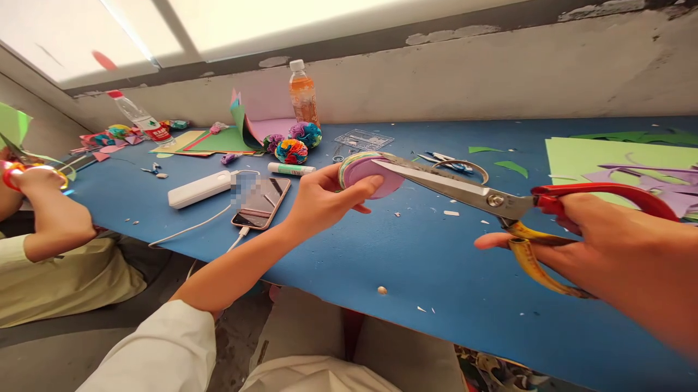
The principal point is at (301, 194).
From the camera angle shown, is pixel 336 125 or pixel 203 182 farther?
pixel 336 125

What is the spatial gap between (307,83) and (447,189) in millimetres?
437

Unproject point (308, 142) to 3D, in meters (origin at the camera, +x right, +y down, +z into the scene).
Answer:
(0.017, -0.173, 0.428)

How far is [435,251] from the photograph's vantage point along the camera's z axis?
0.240 metres

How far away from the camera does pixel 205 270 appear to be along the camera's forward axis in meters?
0.214

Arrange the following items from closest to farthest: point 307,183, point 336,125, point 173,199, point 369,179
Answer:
point 369,179
point 307,183
point 173,199
point 336,125

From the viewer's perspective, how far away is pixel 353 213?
1.001 ft

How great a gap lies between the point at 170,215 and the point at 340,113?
1.973 ft

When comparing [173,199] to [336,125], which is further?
[336,125]

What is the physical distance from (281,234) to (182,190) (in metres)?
0.333

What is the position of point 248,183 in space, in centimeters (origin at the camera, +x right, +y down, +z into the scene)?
(-12.2, -3.4, 39.5)

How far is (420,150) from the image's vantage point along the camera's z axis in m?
0.395

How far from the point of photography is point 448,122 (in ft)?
1.551

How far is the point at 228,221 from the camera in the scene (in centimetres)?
32.6

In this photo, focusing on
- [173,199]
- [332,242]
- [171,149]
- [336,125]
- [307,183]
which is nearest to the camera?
[307,183]

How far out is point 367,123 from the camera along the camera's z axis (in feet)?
1.758

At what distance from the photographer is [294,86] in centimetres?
40.3

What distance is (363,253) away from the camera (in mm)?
254

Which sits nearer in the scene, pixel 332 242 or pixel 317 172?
pixel 317 172

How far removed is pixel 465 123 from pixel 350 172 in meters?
0.553

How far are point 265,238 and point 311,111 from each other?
1.470ft

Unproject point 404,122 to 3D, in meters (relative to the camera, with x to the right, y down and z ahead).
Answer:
(0.298, -0.277, 0.502)

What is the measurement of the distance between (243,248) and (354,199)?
14.9cm
